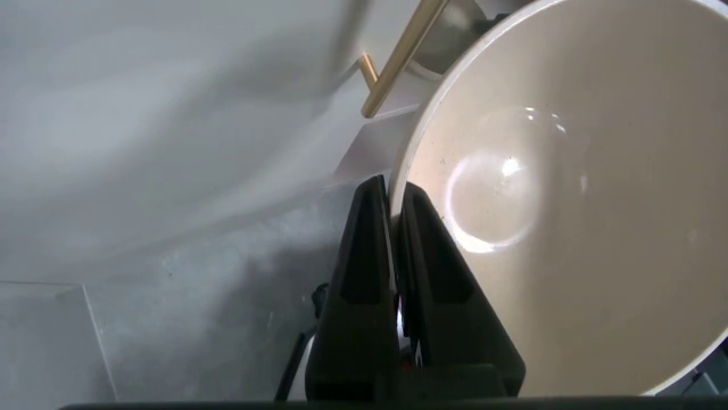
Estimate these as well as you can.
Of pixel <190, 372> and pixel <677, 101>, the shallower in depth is pixel <677, 101>.
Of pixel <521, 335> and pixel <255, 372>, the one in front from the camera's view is pixel <521, 335>.
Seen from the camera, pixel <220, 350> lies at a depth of 70.9 cm.
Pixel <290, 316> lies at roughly 76.3 cm from the camera.
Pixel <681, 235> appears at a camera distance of 15.7 cm.
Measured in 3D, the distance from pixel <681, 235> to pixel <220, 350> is 73.6 cm.
